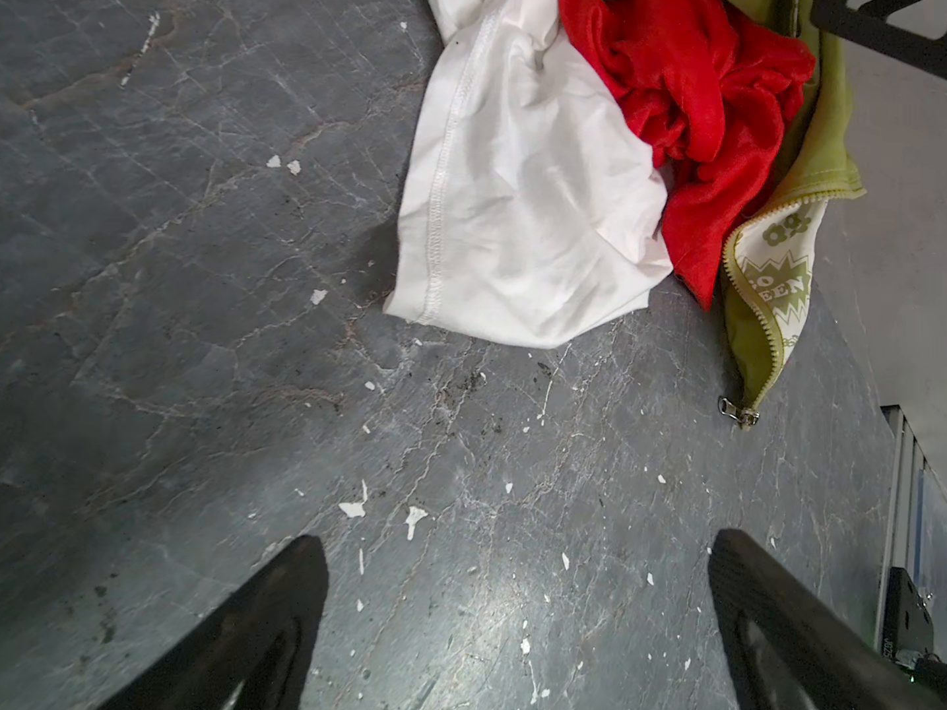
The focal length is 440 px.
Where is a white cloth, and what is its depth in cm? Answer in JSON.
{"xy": [532, 253], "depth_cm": 22.4}
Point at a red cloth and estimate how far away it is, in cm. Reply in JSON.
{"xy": [704, 79], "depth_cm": 24.5}
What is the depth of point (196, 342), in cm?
14.7
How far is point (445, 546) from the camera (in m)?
0.179
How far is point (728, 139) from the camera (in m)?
0.271
